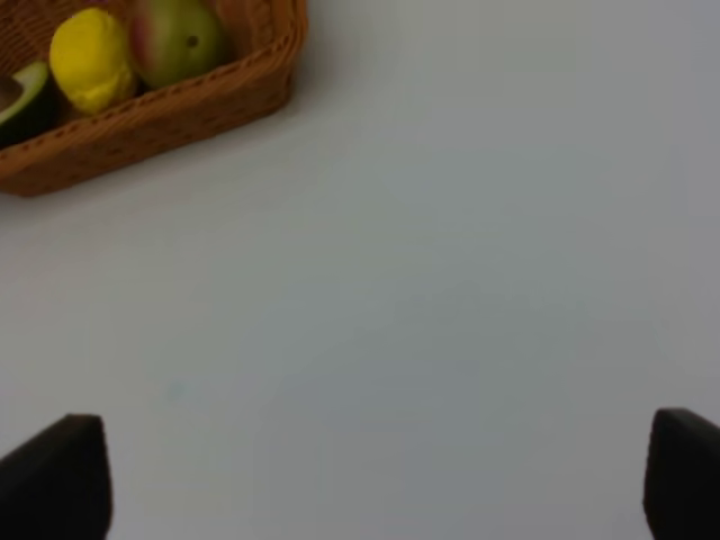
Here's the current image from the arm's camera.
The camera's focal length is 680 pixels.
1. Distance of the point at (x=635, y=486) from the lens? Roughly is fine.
Approx. 33 cm.
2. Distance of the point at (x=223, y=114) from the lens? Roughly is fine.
Approx. 50 cm.
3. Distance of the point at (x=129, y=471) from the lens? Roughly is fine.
Approx. 41 cm.
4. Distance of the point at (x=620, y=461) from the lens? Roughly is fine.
Approx. 34 cm.
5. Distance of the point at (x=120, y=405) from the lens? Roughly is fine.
Approx. 43 cm.
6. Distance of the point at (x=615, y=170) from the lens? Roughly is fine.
Approx. 42 cm.
